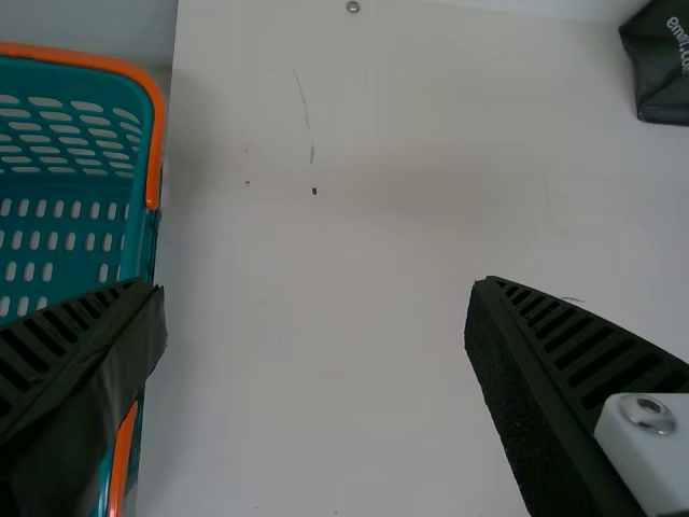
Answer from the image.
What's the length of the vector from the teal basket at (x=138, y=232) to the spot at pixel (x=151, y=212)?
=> Roughly 2.8 centimetres.
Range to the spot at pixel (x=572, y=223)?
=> Roughly 40.3 centimetres.
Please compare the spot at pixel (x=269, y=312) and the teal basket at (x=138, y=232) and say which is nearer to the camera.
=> The teal basket at (x=138, y=232).
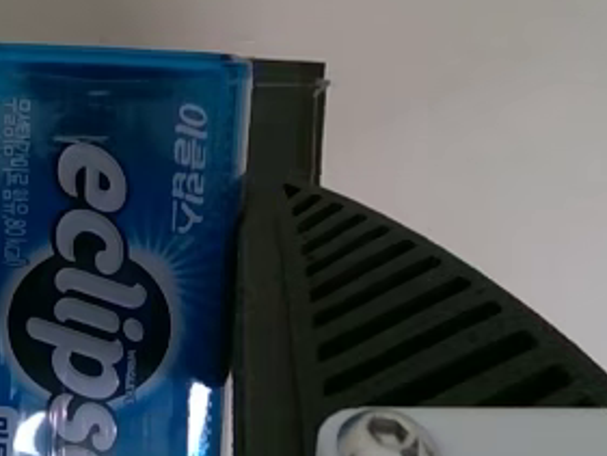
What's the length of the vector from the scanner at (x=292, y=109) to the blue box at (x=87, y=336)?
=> Roughly 5.8 centimetres.
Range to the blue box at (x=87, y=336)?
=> Roughly 11.0 centimetres.
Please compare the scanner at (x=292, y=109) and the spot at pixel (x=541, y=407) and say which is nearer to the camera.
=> The spot at pixel (x=541, y=407).
